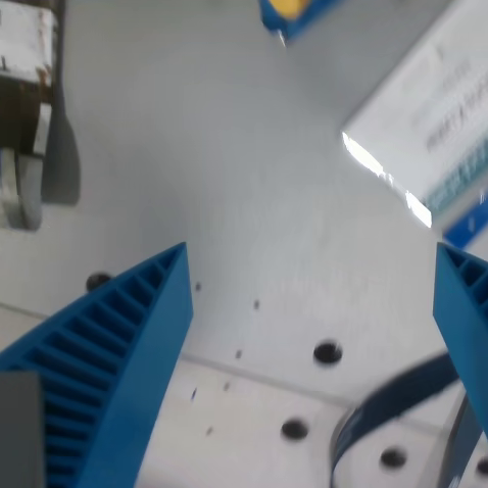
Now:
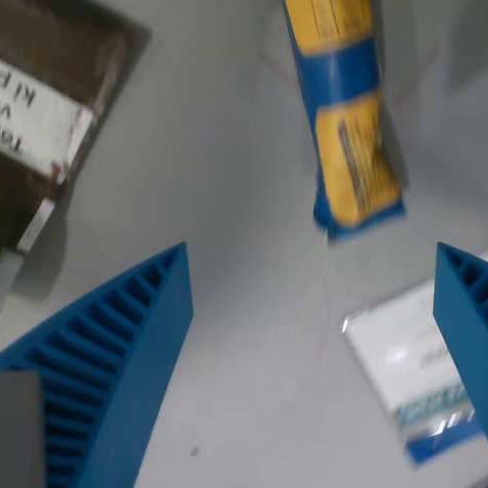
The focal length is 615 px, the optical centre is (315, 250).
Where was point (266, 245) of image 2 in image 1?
[242, 81]
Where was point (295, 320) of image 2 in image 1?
[295, 146]
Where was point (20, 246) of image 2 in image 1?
[36, 150]
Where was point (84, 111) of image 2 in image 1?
[44, 12]
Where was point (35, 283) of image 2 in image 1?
[65, 187]
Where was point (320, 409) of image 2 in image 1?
[351, 227]
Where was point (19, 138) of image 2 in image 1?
[3, 57]
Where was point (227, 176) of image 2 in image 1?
[182, 25]
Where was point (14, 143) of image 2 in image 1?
[1, 63]
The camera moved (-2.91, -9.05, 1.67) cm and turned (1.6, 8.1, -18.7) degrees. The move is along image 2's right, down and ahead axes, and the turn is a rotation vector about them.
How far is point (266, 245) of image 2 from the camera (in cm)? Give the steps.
In image 1: (242, 81)
Lens distortion: small
Corrected for the turn = (242, 81) rotated by (-1.6, -8.1, 18.7) degrees = (211, 67)
Disparity in y = 67 - 245 = -178 px
Pixels from centre = 67 - 250 = -183 px
Depth = (focal length * move down - pixels from centre * move ahead) / disparity = (615 * (-9.05) - (-183) * 1.67) / (-178) = (-5565.75 - (-305.61)) / (-178) = -5260.14 / (-178) = 29.6 cm
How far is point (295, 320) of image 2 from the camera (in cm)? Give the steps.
In image 1: (295, 146)
Lens distortion: small
Corrected for the turn = (295, 146) rotated by (-1.6, -8.1, 18.7) degrees = (241, 147)
Disparity in y = 147 - 320 = -173 px
Pixels from centre = 147 - 250 = -103 px
Depth = (focal length * move down - pixels from centre * move ahead) / disparity = (615 * (-9.05) - (-103) * 1.67) / (-173) = (-5565.75 - (-172.01)) / (-173) = -5393.74 / (-173) = 31.2 cm
